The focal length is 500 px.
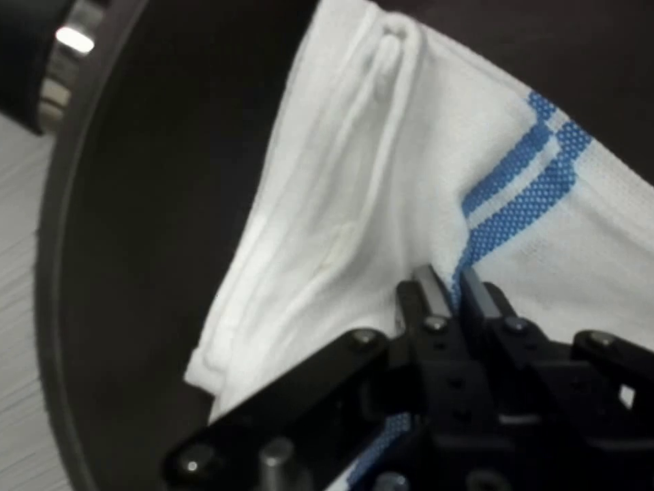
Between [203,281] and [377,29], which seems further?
[203,281]

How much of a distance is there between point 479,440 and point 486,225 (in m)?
0.09

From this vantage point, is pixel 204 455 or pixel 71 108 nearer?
pixel 204 455

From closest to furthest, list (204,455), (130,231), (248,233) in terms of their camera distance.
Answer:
1. (204,455)
2. (130,231)
3. (248,233)

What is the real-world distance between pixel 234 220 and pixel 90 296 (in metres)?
0.05

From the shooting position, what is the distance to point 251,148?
0.16 meters

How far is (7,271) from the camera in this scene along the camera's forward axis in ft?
0.63

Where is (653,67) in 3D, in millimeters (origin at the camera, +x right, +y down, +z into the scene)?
(98, -53, 145)

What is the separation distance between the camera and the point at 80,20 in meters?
0.12

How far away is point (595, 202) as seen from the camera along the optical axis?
0.15 meters

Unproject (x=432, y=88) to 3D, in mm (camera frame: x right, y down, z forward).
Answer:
(32, -48, 150)

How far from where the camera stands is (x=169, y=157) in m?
0.14

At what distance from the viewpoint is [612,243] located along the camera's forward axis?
0.504 feet

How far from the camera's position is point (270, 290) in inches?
6.45

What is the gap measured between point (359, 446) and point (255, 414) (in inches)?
1.33

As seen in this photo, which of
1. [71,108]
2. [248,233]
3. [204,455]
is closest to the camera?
[204,455]

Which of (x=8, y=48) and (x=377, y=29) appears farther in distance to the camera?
(x=377, y=29)

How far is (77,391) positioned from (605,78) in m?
0.18

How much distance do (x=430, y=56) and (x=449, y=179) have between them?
3.7 centimetres

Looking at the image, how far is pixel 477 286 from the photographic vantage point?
5.96 inches

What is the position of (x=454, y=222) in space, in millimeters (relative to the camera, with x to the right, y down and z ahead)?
(40, -7, 156)

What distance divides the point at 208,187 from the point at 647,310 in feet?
0.49

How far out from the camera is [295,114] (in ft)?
0.50
